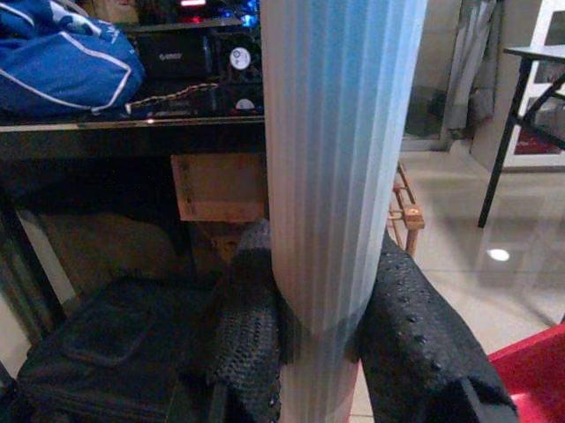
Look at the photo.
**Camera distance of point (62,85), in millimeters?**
Seen from the camera, point (62,85) lies at a depth of 629 mm.

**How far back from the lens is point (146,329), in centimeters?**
The camera sees point (146,329) at a depth of 77.7 cm.

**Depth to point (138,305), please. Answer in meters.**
Point (138,305) lies at roughly 0.838 m from the camera.

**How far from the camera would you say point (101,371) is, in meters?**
The camera sees point (101,371) at a depth of 0.680 m.

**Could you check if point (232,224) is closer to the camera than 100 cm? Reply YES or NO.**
YES

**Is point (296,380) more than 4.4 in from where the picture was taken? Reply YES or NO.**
NO

